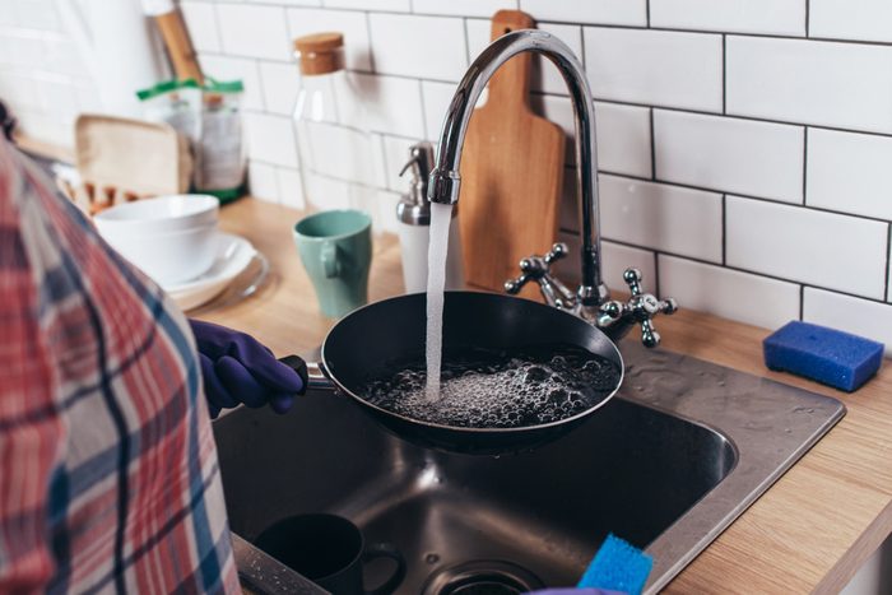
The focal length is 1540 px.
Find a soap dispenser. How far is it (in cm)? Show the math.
Position in the image: (422, 227)
Edges: (413, 145), (426, 289)
Apparent size = √((426 - 413)² + (289 - 145)²) = 145 px
True size ≈ 14.9 cm
Distance from the camera = focal length × true size / apparent size = 1540 × 14.9 / 145 = 158.2 cm
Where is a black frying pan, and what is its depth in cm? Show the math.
Position in the image: (460, 330)
Edges: (284, 358), (621, 361)
Apparent size = √((621 - 284)² + (361 - 358)²) = 337 px
True size ≈ 31.1 cm
Distance from the camera = focal length × true size / apparent size = 1540 × 31.1 / 337 = 142.1 cm
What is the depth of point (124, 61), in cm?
200.0
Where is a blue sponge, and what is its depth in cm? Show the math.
Position in the image: (823, 354)
Edges: (762, 343), (878, 365)
Apparent size = √((878 - 762)² + (365 - 343)²) = 118 px
True size ≈ 10.8 cm
Distance from the camera = focal length × true size / apparent size = 1540 × 10.8 / 118 = 140.9 cm
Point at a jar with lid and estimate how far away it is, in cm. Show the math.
Position in the image: (331, 130)
Edges: (316, 33), (344, 208)
Apparent size = √((344 - 316)² + (208 - 33)²) = 177 px
True size ≈ 20.2 cm
Distance from the camera = focal length × true size / apparent size = 1540 × 20.2 / 177 = 175.8 cm
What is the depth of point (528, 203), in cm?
158.8
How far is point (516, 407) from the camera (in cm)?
135.5
